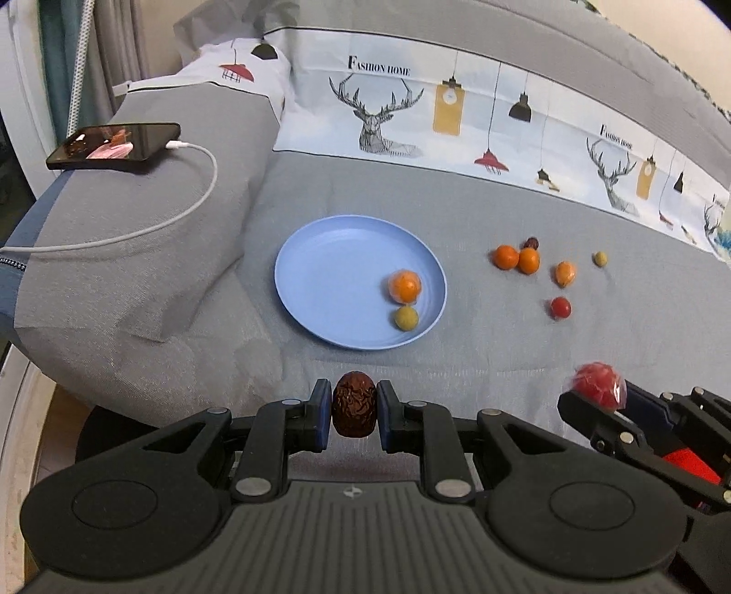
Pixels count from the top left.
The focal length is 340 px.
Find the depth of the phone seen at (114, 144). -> Looks like 25.0 cm.
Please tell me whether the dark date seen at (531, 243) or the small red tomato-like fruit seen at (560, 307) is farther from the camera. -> I'd go with the dark date.
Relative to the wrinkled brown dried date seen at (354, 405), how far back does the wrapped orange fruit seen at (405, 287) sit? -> It's 23.5 cm farther away.
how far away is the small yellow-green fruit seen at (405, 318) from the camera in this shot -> Maybe 35.7 cm.
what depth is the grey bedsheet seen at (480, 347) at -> It's roughly 36.7 cm from the lens.
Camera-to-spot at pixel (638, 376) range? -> Looks like 36.0 cm.
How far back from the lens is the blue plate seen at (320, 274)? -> About 39.2 cm.
